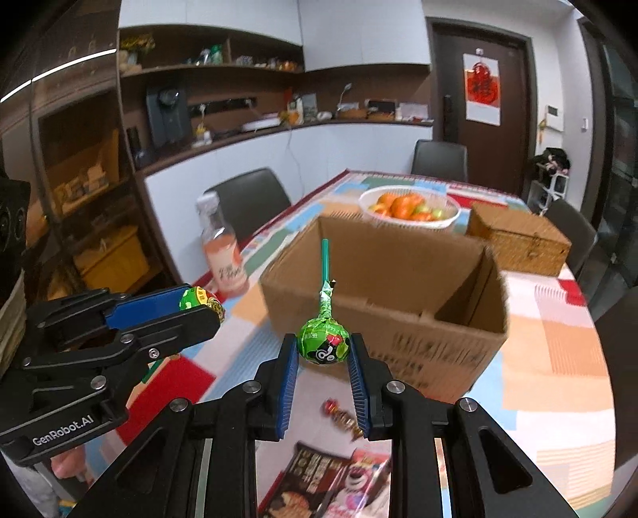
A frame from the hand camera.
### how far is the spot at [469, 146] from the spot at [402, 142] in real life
0.77 meters

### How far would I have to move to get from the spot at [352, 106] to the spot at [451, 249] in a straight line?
2.14 meters

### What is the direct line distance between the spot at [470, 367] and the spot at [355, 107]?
2.28 meters

